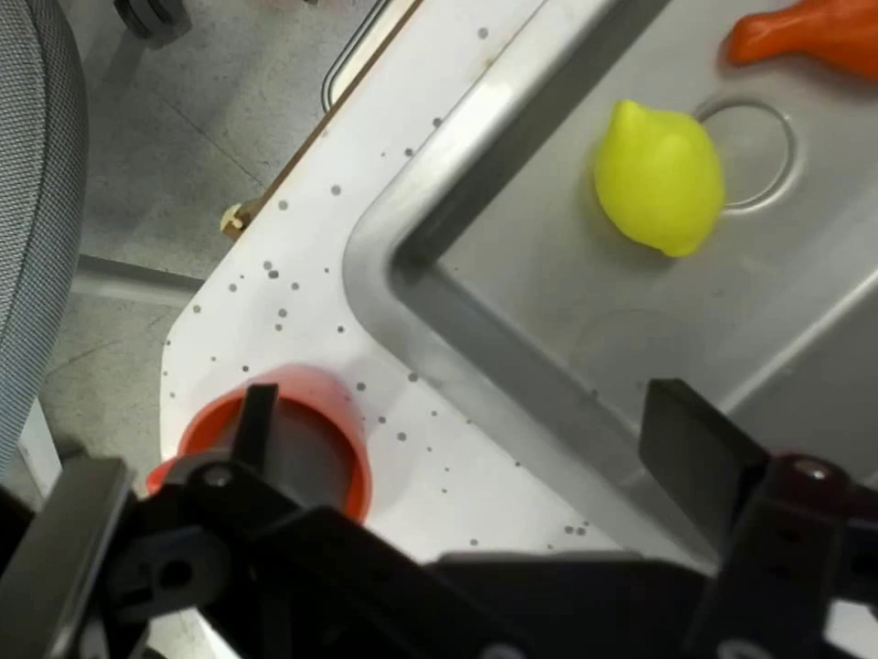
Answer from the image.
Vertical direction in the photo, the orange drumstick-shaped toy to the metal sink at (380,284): down.
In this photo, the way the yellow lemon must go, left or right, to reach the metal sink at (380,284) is left.
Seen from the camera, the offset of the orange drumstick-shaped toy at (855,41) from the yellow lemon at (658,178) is 6.2 centimetres right, 4.4 centimetres up and 0.6 centimetres back.
